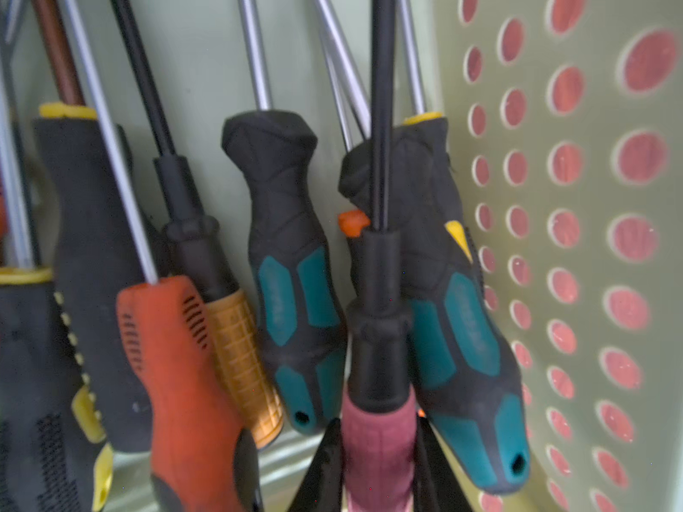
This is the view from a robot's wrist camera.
Compare the long-shafted screwdriver at (191, 230) and the black shaft at (129, 30): which is nearer the fingertips? The long-shafted screwdriver is nearest.
